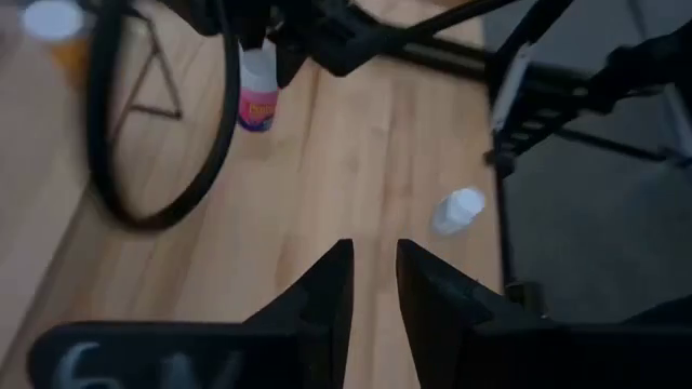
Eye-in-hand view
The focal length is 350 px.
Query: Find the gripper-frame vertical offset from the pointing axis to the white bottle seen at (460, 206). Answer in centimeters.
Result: Down by 12.0 centimeters.
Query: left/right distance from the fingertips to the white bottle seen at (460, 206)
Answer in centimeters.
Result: Right by 14.1 centimeters.
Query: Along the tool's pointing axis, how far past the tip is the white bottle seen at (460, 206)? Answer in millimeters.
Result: 349 millimeters.
